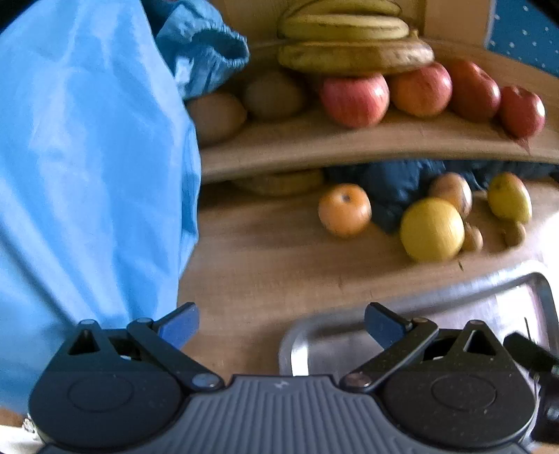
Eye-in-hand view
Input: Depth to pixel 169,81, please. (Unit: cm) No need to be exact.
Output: 16
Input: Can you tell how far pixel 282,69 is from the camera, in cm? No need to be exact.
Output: 20
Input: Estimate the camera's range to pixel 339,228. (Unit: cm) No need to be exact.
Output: 22
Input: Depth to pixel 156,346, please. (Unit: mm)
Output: 72
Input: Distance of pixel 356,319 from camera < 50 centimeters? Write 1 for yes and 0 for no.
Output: 1
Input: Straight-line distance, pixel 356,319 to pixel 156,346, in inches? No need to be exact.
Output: 6
